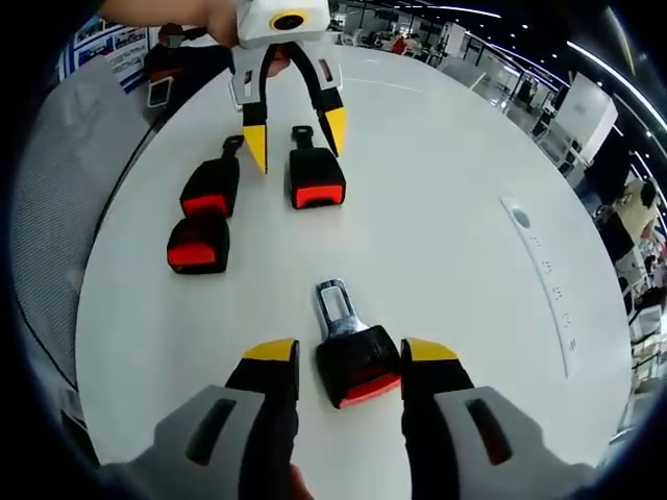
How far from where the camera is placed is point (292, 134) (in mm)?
273

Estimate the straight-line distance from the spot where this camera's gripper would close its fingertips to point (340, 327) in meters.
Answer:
0.023

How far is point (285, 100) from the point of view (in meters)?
0.359

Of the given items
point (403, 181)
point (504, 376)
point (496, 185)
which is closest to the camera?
point (504, 376)

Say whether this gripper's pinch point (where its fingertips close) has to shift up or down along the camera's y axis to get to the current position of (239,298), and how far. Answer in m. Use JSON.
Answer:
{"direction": "up", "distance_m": 0.023}

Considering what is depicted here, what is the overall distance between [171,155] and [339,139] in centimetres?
26.3

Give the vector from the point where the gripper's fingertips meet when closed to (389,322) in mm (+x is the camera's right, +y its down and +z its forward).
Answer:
(33, -3, 39)

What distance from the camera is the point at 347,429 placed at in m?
0.116

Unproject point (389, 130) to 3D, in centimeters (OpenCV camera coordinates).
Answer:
(7.9, -19.5, 32.5)

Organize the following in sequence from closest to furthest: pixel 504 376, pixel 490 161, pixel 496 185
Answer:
1. pixel 504 376
2. pixel 496 185
3. pixel 490 161

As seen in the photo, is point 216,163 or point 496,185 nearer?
point 216,163

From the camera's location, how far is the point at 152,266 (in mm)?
153

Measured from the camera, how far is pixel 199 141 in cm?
26.3

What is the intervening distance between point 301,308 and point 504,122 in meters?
1.008

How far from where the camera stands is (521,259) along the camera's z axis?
227 millimetres

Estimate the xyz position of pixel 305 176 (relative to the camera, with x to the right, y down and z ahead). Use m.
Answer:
(-0.033, -0.065, 0.193)

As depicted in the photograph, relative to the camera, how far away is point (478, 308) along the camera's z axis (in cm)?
18.0

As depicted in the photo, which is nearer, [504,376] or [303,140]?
[504,376]

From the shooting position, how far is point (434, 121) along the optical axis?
0.392 meters

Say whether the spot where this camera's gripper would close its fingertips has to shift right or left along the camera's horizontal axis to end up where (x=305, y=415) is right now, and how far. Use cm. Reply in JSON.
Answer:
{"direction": "left", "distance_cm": 2.8}

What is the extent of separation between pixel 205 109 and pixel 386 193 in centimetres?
40.4

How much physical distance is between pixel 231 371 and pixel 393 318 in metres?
0.130

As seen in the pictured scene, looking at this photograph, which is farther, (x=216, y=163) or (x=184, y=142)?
(x=184, y=142)

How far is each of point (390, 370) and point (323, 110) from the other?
214mm

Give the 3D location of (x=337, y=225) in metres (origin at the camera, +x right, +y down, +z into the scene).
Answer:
(-0.004, -0.021, 0.207)

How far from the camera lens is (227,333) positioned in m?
0.139

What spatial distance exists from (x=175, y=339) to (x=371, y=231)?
0.199m
